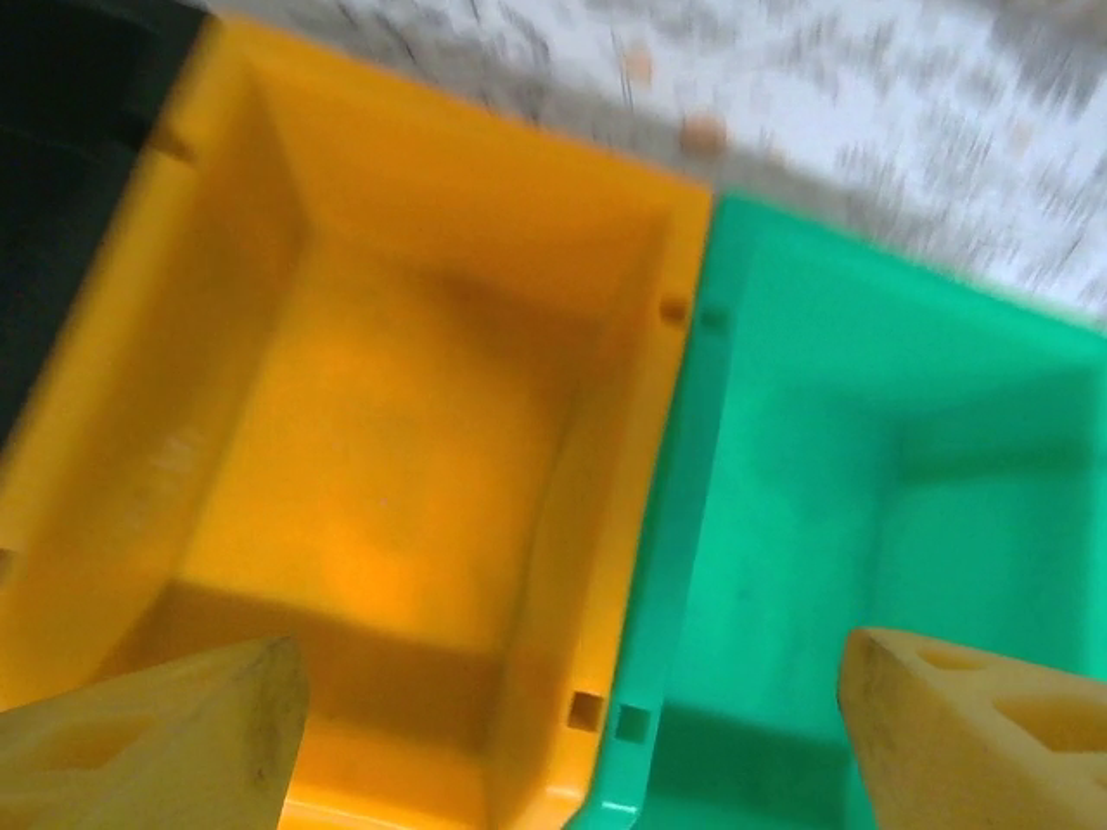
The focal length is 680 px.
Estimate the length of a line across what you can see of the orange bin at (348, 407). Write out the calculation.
Actual size ≈ 12.2 cm
Opposite edges: (56, 346), (634, 559)
Size in the image = √((634 − 56)² + (559 − 346)²) = 616 px
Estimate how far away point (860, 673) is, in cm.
8.8
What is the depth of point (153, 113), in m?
0.141
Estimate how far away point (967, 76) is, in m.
0.289
